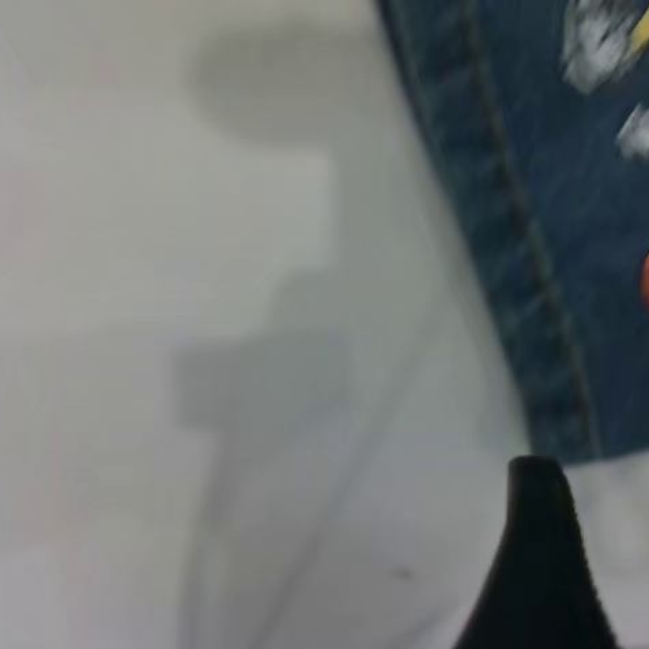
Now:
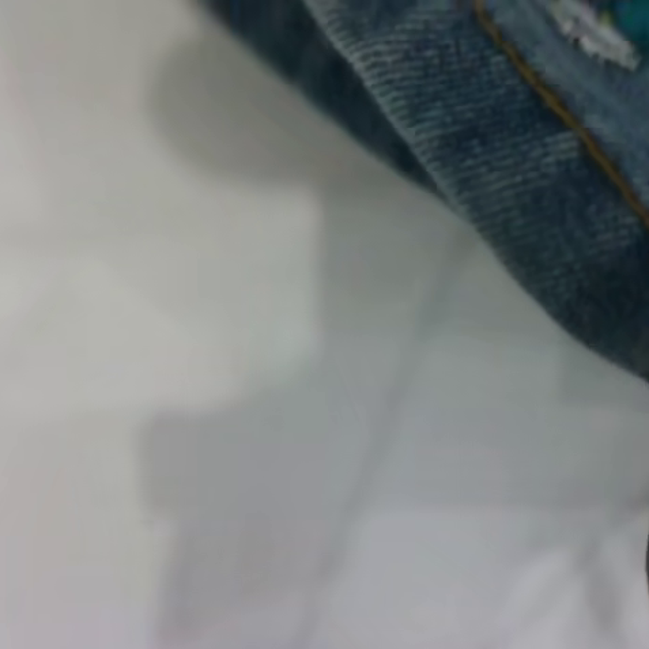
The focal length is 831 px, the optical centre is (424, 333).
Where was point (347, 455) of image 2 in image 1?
[447, 338]
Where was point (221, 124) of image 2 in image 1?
[371, 34]
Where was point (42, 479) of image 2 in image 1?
[191, 334]
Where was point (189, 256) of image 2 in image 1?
[332, 149]
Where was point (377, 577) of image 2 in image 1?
[461, 449]
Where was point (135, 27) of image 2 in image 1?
out of view
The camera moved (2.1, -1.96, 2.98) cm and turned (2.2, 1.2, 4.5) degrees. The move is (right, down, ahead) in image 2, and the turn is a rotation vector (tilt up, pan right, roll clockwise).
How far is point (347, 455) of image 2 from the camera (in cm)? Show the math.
Same point in image 1: (447, 338)
Lens distortion: small
Without the rotation = (447, 338) rotated by (-2.2, -1.2, -4.5) degrees = (431, 369)
Parallax in y = 369 − 455 = -86 px
Pixels from centre = 369 − 333 = 36 px
Depth = (focal length × move down − pixels from centre × move ahead) / parallax = (831 × (-1.96) − 36 × 2.98) / (-86) = (-1628.76 − 107.28) / (-86) = -1736.04 / (-86) = 20.2 cm
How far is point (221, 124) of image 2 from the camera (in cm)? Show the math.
Same point in image 1: (371, 34)
Lens distortion: small
Without the rotation = (371, 34) rotated by (-2.2, -1.2, -4.5) degrees = (332, 75)
Parallax in x = 332 − 221 = 111 px
Pixels from centre = 332 − 424 = -92 px
Depth = (focal length × move right − pixels from centre × move ahead) / parallax = (831 × 2.1 − (-92) × 2.98) / 111 = (1745.1 − (-274.16)) / 111 = 2019.26 / 111 = 18.2 cm
